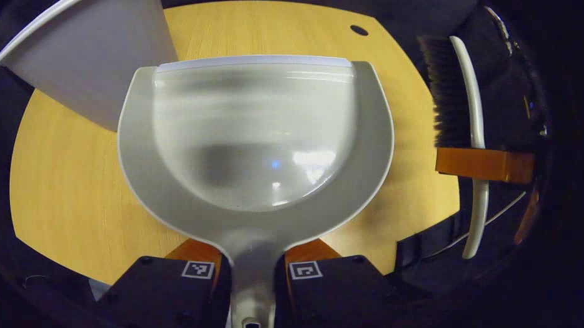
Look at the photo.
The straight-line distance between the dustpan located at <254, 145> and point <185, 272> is 9.9 cm.
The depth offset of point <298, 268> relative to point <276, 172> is -5.6 cm.
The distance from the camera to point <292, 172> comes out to 13.6 cm.
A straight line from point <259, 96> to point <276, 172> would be 6.1 cm long.
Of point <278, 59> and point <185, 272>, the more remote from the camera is point <278, 59>.
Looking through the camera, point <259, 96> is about 12.9 cm away.
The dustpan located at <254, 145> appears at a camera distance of 13.3 cm.
